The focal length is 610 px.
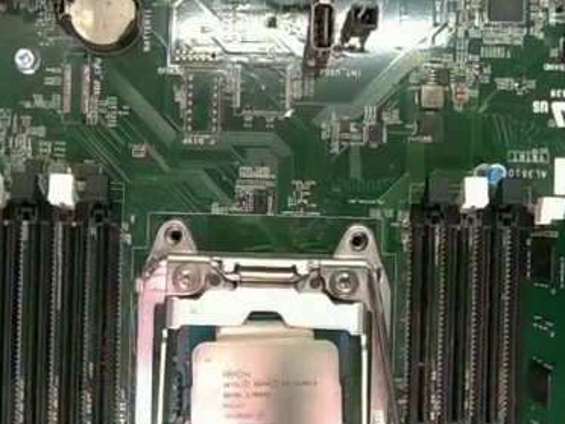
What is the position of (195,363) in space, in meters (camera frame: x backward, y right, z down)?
(-0.172, -0.025, 0.044)

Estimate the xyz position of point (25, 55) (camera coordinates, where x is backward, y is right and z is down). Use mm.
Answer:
(-179, -78, -48)

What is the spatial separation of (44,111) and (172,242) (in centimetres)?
5.6

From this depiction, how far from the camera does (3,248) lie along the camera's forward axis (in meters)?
0.174

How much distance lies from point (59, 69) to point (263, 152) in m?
0.067

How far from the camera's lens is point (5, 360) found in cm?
17.4

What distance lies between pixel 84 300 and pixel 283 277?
0.060 metres

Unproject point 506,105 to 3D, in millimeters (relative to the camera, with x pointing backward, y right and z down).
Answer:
(-188, 68, -32)

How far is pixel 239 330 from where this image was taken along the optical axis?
175 millimetres

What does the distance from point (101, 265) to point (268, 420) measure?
6.7 cm

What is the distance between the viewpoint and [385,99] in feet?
0.611

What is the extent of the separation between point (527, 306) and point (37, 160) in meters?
0.152

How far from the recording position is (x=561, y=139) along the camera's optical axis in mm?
189

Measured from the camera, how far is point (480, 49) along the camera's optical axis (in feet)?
0.618

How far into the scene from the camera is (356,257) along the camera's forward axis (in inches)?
7.17

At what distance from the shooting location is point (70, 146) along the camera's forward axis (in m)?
0.180

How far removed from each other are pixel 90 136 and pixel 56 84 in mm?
19

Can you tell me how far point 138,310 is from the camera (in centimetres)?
17.8
